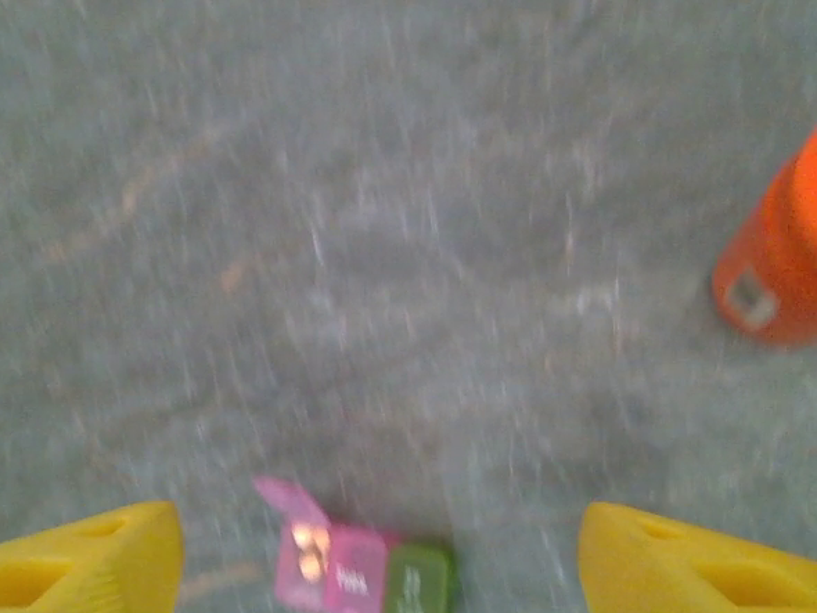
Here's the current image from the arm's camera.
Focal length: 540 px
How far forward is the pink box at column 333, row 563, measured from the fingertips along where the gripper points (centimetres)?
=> Approx. 10.9 cm.
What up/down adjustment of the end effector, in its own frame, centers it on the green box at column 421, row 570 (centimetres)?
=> 12.6 cm down.
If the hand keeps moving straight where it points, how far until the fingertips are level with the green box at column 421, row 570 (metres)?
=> Approx. 0.095 m.
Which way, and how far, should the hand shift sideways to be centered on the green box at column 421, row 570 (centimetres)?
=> 1.8 cm right.
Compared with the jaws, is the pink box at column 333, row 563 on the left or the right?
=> Left.
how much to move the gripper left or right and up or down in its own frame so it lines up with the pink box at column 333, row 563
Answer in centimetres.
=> 2.2 cm left and 13.8 cm down.
